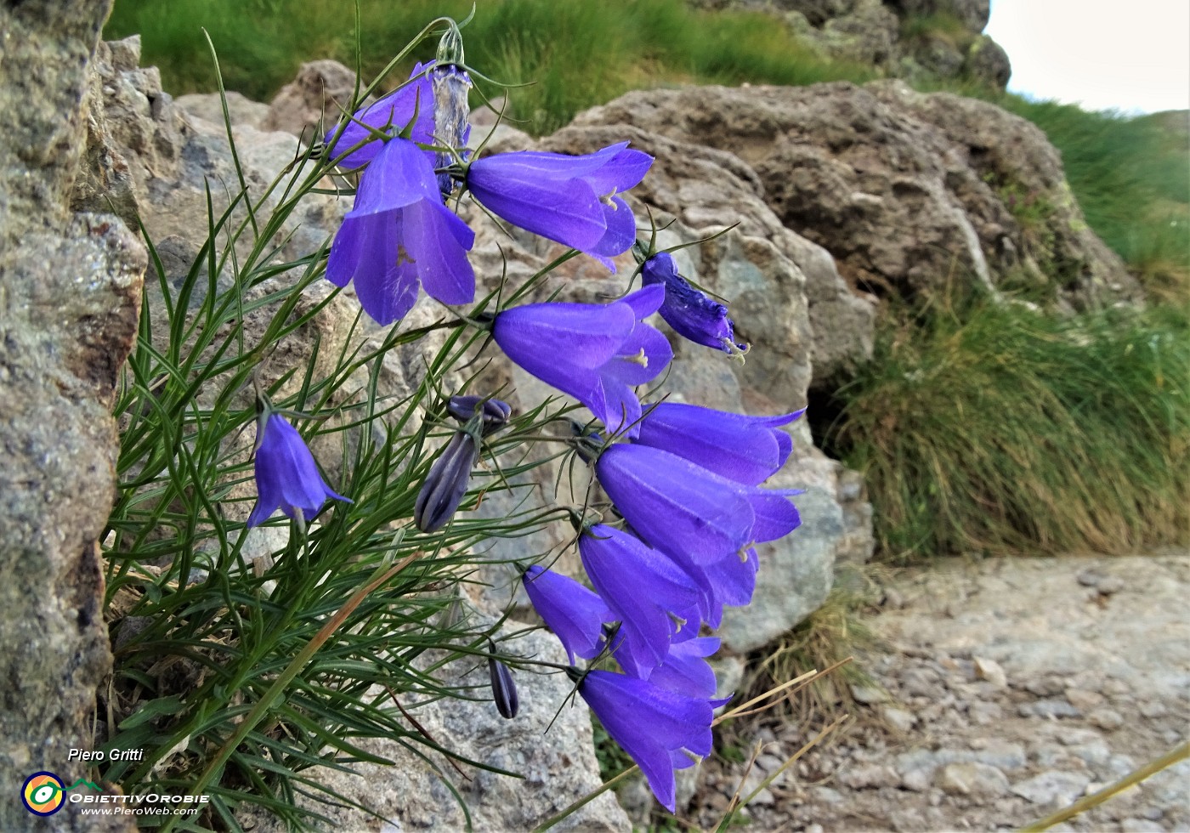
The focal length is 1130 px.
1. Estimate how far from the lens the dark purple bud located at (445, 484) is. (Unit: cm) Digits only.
14.2
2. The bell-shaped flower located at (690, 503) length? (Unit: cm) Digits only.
2.9
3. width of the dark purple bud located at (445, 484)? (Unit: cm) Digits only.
0.5
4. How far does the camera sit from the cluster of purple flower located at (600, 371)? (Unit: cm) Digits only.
16.7
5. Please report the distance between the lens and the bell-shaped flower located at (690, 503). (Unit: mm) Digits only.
156
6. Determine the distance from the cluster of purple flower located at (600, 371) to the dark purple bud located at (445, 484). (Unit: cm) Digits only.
3.5
